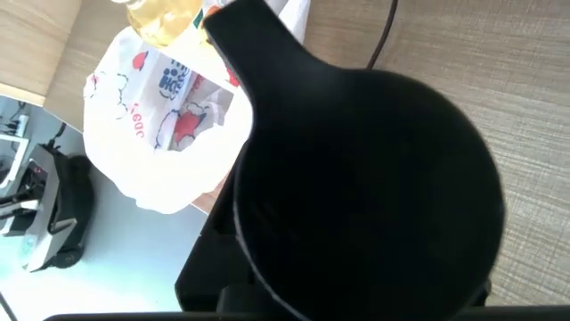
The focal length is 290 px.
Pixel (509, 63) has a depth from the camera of 8.8 in.
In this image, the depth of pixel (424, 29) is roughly 10.2 in.
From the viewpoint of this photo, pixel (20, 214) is 59.9 in away.
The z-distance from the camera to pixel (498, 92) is 8.8 in.
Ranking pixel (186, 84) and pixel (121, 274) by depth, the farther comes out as pixel (121, 274).
